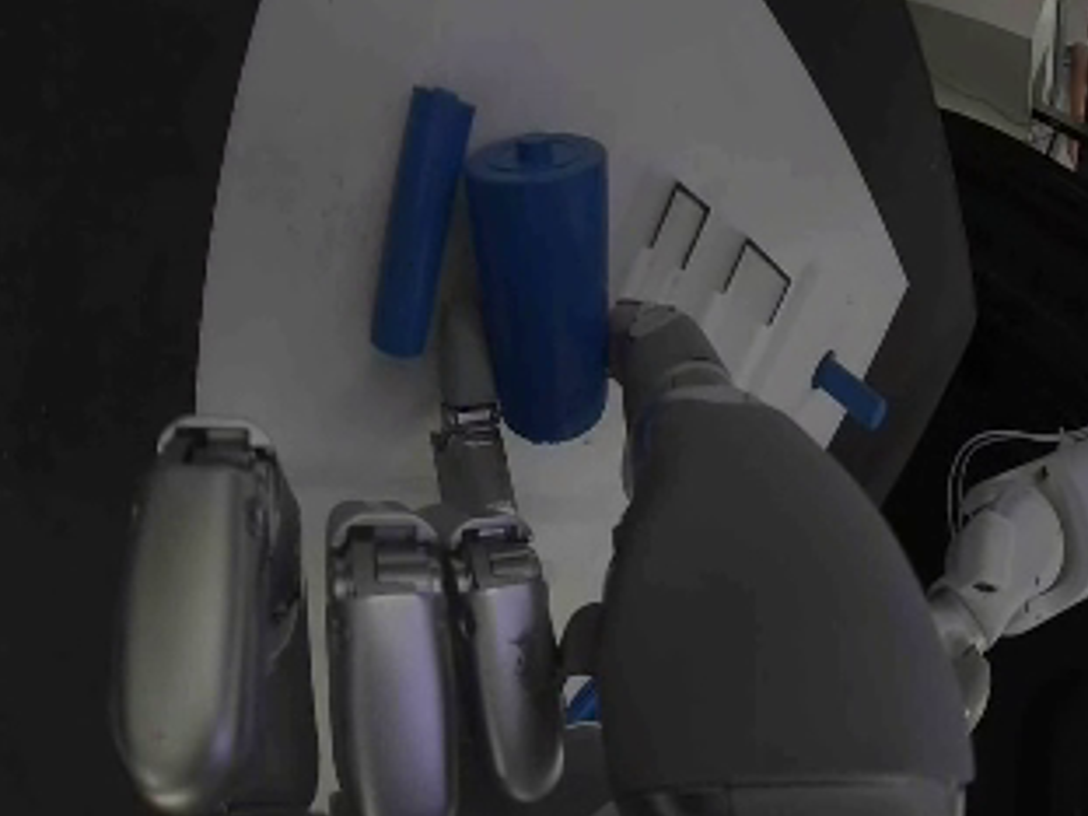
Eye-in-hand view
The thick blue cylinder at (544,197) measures 3.0 centimeters across.
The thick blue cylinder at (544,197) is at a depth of 9.3 centimeters.
